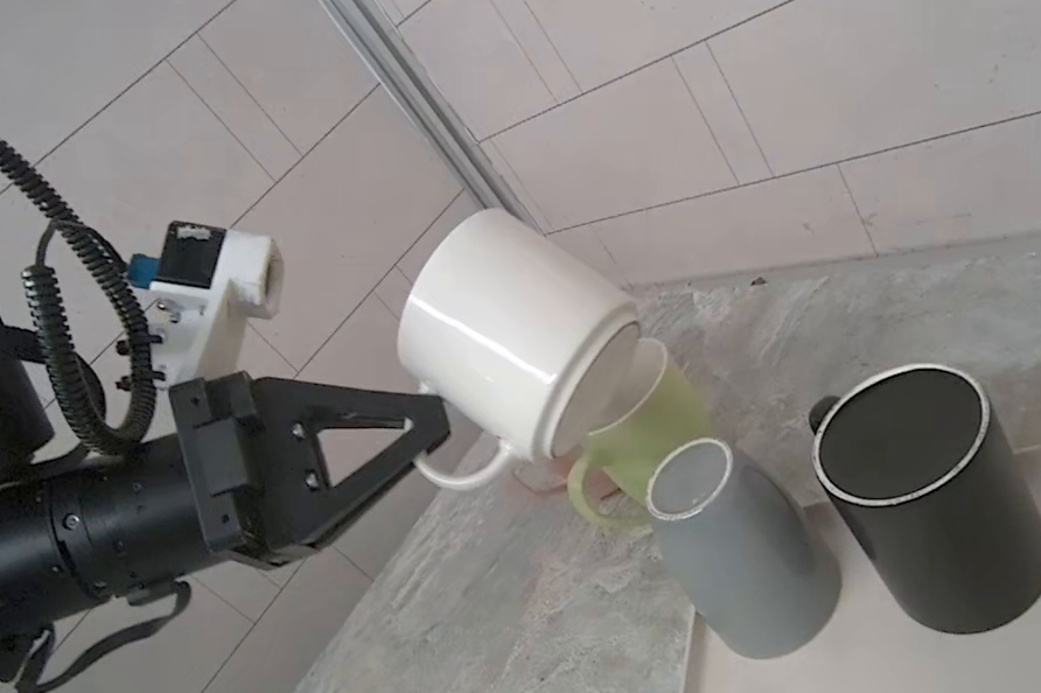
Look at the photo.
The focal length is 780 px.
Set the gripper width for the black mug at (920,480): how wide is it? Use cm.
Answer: Something like 7.3 cm.
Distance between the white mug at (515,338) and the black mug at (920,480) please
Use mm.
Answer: About 181 mm apart.
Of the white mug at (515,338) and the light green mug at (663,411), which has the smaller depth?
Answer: The white mug is nearer.
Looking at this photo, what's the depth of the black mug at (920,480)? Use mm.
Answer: 330 mm or so.
